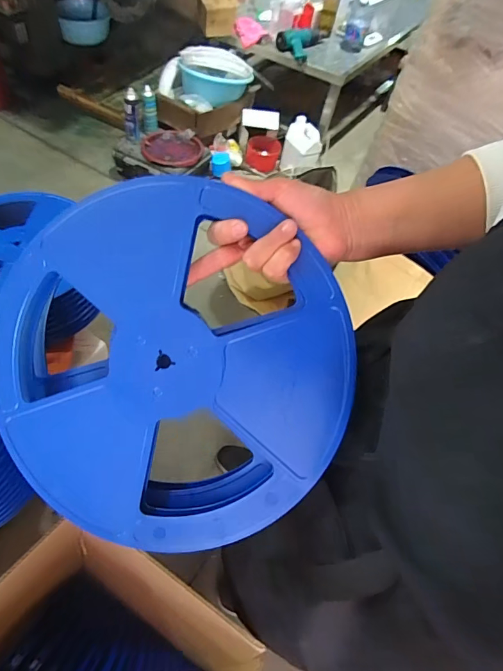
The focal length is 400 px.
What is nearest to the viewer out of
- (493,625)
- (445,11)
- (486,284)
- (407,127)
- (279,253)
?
(493,625)

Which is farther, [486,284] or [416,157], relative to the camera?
[416,157]

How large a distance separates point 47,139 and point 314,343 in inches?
93.49

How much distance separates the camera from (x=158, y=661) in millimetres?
753

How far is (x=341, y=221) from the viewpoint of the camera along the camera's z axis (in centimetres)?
35.8

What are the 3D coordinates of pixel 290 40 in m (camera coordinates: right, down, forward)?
(0.162, -1.438, 2.043)

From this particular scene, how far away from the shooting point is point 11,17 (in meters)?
2.002

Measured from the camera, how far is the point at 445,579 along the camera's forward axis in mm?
200

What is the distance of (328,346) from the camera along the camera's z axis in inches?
13.93

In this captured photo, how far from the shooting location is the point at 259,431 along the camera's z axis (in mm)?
348

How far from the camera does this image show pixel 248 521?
33.8 cm

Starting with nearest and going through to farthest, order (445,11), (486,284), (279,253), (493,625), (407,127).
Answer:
1. (493,625)
2. (486,284)
3. (279,253)
4. (445,11)
5. (407,127)

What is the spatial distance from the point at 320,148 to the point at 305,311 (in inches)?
76.39

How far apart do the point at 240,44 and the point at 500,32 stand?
1.671m

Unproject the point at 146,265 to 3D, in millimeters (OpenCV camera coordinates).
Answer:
(-99, -63, 353)

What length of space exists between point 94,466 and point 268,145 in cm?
219.3

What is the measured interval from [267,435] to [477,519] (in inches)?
7.13

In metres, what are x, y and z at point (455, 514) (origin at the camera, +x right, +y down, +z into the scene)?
(0.093, 0.085, 0.200)

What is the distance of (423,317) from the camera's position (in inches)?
10.82

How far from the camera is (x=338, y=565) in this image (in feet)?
1.127

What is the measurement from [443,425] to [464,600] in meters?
0.079

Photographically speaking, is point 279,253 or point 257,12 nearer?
point 279,253

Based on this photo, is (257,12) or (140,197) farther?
(257,12)
